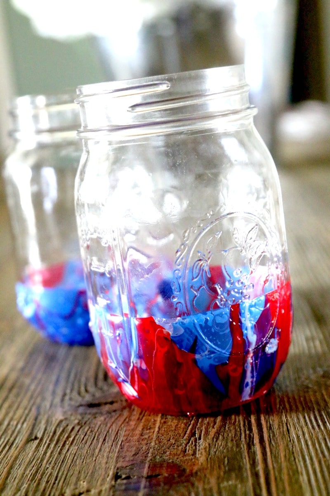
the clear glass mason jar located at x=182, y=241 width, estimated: 0.078 metres
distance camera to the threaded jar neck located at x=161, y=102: 0.325 metres
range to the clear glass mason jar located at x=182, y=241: 0.349 metres
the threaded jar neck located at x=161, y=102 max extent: 0.063 metres
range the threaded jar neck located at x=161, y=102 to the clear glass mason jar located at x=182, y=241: 0.057 metres
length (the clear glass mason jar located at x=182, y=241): 0.131 metres
